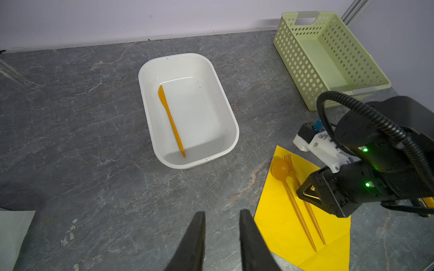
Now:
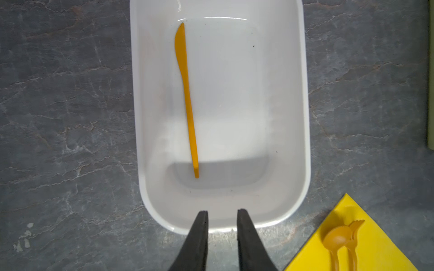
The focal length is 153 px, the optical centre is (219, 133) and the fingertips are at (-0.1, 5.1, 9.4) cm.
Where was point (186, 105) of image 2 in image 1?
[170, 122]
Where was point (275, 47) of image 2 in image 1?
[208, 83]
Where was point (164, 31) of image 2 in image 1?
[152, 90]
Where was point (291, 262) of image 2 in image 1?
[260, 197]
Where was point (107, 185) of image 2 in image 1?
[128, 179]
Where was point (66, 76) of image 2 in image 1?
[99, 124]
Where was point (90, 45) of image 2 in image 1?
[112, 106]
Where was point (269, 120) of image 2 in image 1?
[218, 117]
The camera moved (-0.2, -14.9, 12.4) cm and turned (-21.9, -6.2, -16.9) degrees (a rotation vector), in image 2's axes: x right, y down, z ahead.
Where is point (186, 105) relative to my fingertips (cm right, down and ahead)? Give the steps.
In image 1: (170, 122)
Lens distortion: small
Without the rotation = (170, 122) rotated by (21.9, 6.2, 16.9) degrees = (198, 47)
Disparity in y = 47 - 105 = -58 px
Pixels from centre = 47 - 133 = -86 px
Depth = (focal length * move down - pixels from centre * move ahead) / disparity = (153 * (-14.9) - (-86) * 12.4) / (-58) = (-2279.7 - (-1066.4)) / (-58) = -1213.3 / (-58) = 20.9 cm
Right of the camera ≈ -4.6 cm
Down from the camera ≈ -3.6 cm
Offset = (right, down, depth) - fingertips = (-4.6, -3.6, 20.9) - (-0.1, 5.1, 9.4) = (-4.5, -8.7, 11.5) cm
If I closed now, would that point be between the fingertips? no
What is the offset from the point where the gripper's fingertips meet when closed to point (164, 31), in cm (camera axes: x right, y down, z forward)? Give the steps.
In image 1: (152, 90)
Lens distortion: small
Without the rotation = (152, 90) rotated by (21.9, 6.2, 16.9) degrees = (185, -1)
Disparity in y = -1 - 31 = -32 px
Pixels from centre = -1 - 133 = -134 px
Depth = (focal length * move down - pixels from centre * move ahead) / disparity = (153 * (-14.9) - (-134) * 12.4) / (-32) = (-2279.7 - (-1661.6)) / (-32) = -618.1 / (-32) = 19.3 cm
Right of the camera ≈ -7.1 cm
Down from the camera ≈ -12.0 cm
Offset = (right, down, depth) - fingertips = (-7.1, -12.0, 19.3) - (-0.1, 5.1, 9.4) = (-7.0, -17.1, 9.9) cm
If I closed now, would that point be between the fingertips? no
